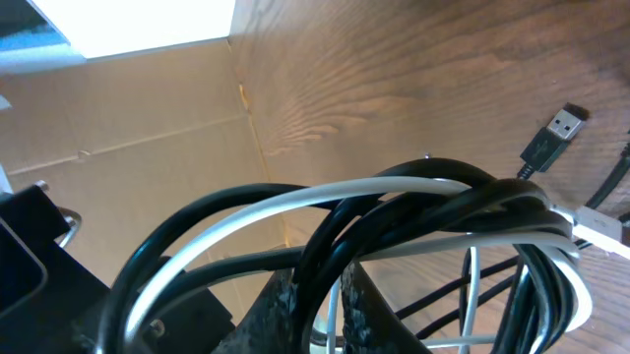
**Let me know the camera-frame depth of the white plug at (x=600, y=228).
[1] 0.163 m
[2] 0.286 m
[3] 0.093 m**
[1]

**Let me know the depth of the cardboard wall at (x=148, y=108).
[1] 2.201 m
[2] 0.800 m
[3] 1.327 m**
[2]

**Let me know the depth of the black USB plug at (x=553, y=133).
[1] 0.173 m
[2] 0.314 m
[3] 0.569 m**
[1]

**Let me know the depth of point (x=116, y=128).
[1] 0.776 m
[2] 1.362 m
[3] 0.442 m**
[1]

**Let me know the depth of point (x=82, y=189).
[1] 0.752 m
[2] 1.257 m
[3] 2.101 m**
[1]

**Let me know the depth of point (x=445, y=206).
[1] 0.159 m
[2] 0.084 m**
[2]

